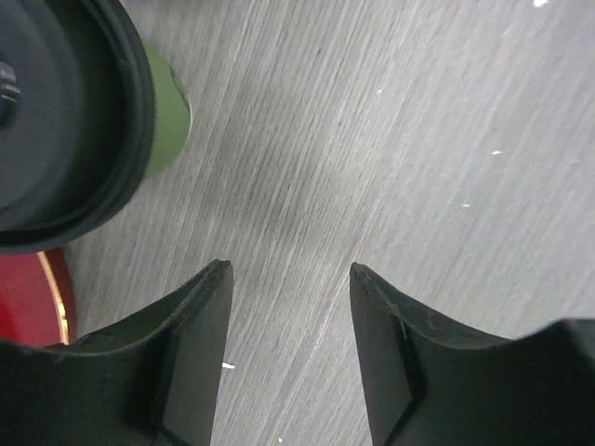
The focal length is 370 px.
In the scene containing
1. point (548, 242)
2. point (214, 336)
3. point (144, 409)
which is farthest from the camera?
point (548, 242)

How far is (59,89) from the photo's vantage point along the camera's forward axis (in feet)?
0.275

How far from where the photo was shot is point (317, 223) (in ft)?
0.721

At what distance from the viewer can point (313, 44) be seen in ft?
0.640

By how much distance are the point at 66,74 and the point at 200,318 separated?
68mm

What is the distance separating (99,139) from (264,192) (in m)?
0.126

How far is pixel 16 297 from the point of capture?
22.1cm

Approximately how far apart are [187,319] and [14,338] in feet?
0.691

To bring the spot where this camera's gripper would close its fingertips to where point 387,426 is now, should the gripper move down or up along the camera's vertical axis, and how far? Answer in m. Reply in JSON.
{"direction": "down", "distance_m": 0.033}

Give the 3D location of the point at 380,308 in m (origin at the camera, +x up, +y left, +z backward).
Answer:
(-0.022, -0.022, -0.098)

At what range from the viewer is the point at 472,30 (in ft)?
0.643

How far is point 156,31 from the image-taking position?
0.626 ft

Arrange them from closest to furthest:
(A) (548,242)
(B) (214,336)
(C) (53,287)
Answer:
(B) (214,336) < (C) (53,287) < (A) (548,242)

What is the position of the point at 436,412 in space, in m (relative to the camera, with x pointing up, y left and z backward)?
(-0.033, -0.024, -0.064)

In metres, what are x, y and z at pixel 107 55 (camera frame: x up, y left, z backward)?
(0.043, 0.049, -0.092)

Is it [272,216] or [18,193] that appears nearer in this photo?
[18,193]

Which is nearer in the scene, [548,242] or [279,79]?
[279,79]

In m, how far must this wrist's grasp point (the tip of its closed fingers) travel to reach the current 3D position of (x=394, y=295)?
0.054

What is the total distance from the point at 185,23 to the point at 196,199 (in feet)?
0.308

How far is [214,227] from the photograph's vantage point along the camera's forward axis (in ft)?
0.716

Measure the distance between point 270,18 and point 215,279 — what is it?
146 millimetres

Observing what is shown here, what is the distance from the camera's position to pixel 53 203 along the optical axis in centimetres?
9.2

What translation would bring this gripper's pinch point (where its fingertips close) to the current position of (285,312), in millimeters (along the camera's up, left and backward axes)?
(-38, 5, -84)

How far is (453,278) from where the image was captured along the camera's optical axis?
9.12 inches

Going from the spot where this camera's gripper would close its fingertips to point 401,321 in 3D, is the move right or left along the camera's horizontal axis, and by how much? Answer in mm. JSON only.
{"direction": "right", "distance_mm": 27}

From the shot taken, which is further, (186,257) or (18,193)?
(186,257)

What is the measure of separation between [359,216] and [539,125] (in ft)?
0.382
